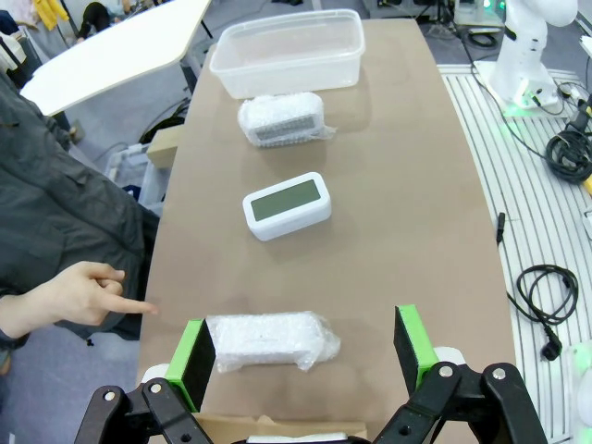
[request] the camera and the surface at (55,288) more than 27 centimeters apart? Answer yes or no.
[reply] Yes
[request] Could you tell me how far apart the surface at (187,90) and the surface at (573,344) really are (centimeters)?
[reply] About 267 centimeters.
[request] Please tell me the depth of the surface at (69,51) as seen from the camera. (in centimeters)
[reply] It's 125 centimeters away.
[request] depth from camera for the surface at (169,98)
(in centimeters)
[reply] Its depth is about 236 centimeters.
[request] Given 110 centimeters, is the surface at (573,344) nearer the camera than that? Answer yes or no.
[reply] Yes
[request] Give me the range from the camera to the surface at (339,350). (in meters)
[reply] 0.46 meters, roughly.
